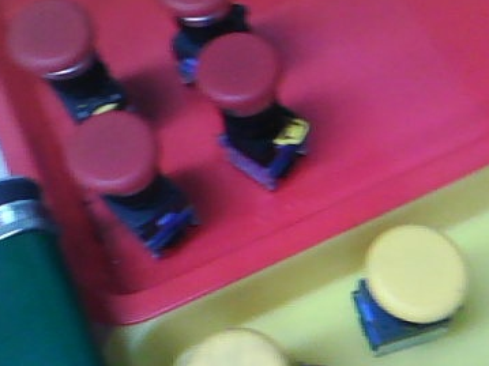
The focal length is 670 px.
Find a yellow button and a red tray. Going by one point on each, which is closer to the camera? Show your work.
Yellow button: pixel (414, 267), depth: about 25.1 cm
Red tray: pixel (439, 52), depth: about 37.7 cm
Compare the depths: 25.1 < 37.7
Answer: yellow button
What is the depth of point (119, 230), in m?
0.341
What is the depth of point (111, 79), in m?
0.327
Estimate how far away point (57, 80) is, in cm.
30.8
